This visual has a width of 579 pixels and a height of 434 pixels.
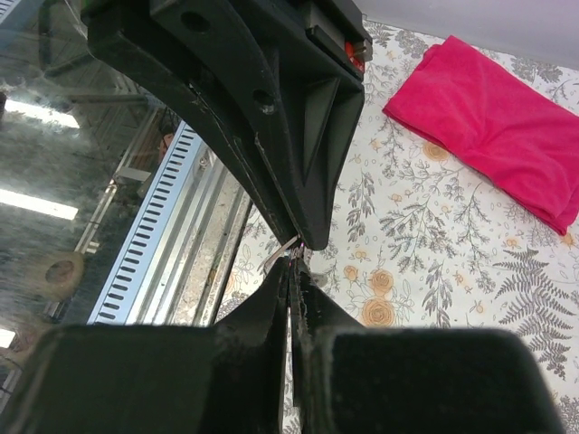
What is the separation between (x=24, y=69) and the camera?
20.53 inches

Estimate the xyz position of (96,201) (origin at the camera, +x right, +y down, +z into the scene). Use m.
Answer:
(-0.248, -0.025, 0.445)

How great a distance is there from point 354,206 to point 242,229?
0.149 metres

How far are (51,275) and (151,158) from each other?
0.186 metres

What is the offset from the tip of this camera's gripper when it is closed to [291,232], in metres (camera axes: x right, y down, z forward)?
(0.000, -0.013, 0.019)

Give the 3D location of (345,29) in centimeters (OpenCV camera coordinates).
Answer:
(2.1, -7.8, 14.3)

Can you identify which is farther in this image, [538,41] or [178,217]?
[538,41]

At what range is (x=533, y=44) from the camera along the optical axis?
2.122 ft

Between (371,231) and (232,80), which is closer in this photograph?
(232,80)

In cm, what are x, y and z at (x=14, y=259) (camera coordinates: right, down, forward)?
(-32.3, 4.5, 40.7)

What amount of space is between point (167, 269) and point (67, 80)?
1.122 feet

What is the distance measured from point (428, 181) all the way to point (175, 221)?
0.344m

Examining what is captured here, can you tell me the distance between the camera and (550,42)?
0.638 metres

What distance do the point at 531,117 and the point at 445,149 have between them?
0.479 ft

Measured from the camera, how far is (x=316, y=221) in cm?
16.4

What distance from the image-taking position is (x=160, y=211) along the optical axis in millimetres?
446

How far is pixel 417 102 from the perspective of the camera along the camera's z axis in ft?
1.696

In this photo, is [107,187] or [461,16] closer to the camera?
[107,187]

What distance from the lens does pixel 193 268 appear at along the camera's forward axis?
0.421 meters

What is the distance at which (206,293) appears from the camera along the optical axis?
410 mm

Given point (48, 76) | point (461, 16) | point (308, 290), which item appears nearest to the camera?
point (308, 290)

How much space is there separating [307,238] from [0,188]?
18.51 inches

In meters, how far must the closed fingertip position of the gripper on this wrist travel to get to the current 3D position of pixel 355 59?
0.094

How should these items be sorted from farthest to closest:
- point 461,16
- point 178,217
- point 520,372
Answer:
point 461,16 → point 178,217 → point 520,372

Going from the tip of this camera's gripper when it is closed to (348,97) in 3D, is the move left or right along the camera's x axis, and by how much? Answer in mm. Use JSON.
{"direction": "right", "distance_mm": 27}

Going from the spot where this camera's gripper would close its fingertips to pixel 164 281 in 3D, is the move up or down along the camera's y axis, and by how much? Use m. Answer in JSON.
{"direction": "down", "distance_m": 0.052}

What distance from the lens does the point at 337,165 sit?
0.557ft
